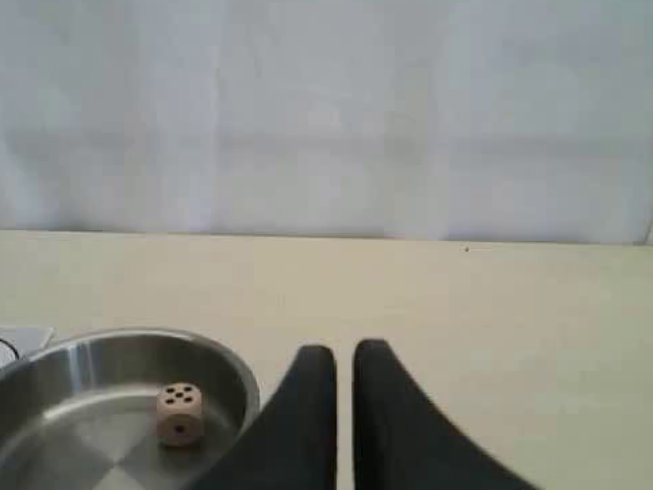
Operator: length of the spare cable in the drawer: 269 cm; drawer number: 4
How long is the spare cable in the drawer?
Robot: 269 cm
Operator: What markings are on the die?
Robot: It has dark round pips on its faces.
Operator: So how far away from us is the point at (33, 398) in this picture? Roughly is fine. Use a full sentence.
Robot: Relative to the camera, the point at (33, 398) sits at a depth of 44 cm.
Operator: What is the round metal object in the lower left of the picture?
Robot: A metal bowl or pan
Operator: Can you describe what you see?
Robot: I see a pale tabletop with a shiny metal bowl holding a wooden-looking die, two dark gripper fingers in front, and a whitish sheet hanging behind the table.
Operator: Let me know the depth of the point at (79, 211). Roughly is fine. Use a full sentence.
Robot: The point at (79, 211) has a depth from the camera of 73 cm.
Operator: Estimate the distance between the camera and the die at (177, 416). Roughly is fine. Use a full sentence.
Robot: The die at (177, 416) has a depth from the camera of 42 cm.
